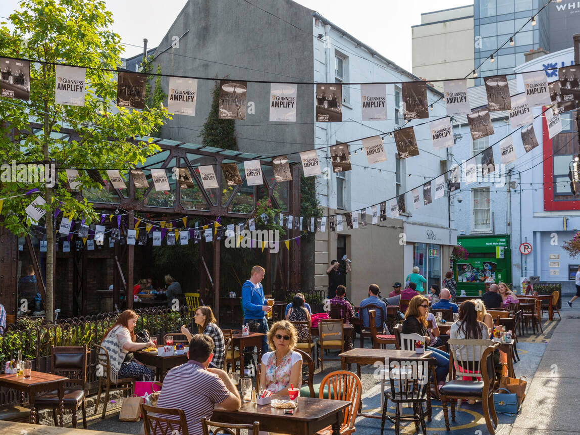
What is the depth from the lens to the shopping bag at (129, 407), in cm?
736.7
